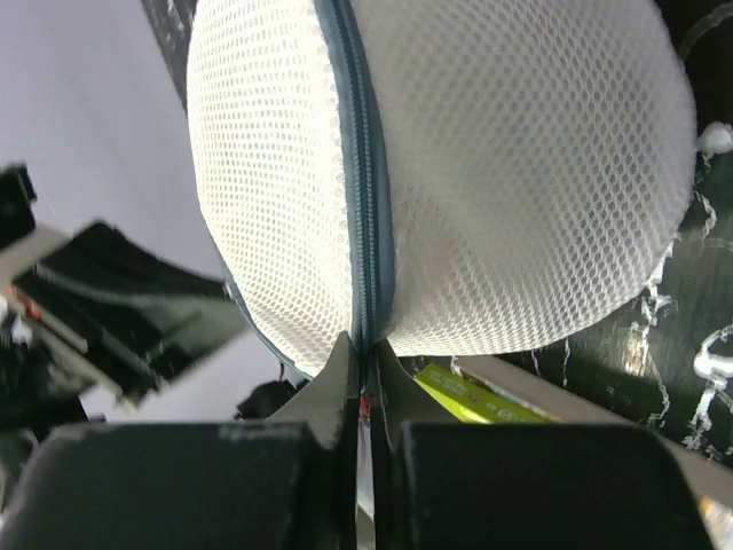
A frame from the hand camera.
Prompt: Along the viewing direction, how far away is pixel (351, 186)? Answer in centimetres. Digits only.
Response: 10.6

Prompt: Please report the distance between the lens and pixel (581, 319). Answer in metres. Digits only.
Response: 0.155

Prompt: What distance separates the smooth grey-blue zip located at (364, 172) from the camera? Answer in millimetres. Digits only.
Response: 104

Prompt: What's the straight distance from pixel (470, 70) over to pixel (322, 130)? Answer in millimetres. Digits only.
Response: 41

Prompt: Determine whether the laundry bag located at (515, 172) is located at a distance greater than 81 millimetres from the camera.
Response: yes

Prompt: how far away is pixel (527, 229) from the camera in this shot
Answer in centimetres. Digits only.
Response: 13.2

